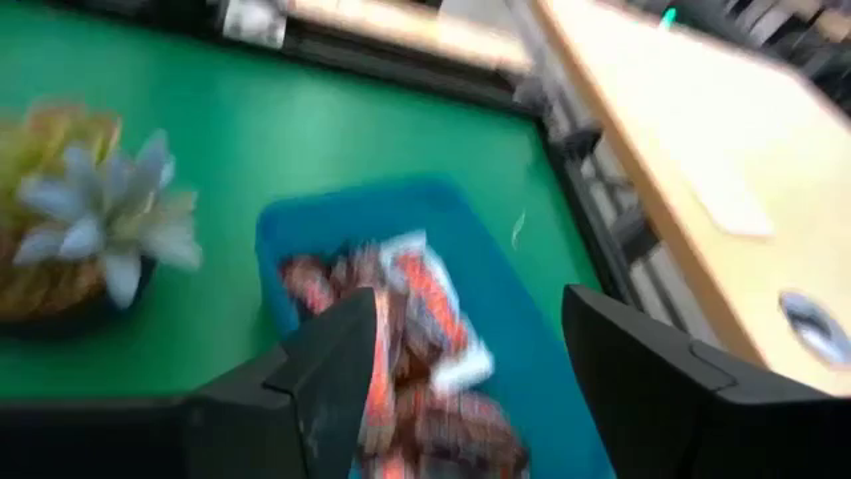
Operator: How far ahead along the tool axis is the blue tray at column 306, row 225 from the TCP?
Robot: ~13.8 centimeters
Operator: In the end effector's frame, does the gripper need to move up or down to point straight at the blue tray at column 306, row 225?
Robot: down
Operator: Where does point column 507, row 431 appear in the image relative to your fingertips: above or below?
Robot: below
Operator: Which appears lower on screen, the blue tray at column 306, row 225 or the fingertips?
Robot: the fingertips
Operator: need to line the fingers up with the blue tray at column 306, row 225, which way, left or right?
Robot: left
